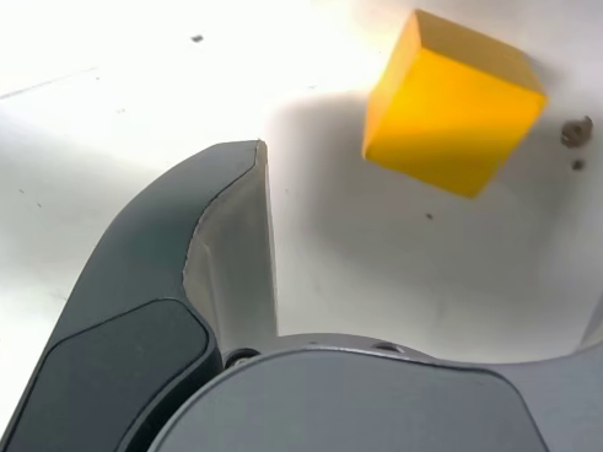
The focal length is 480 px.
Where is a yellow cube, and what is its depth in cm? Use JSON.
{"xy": [456, 100], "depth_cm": 13.8}
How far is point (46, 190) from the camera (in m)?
0.255
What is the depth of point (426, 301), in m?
0.243
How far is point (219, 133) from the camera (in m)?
0.210
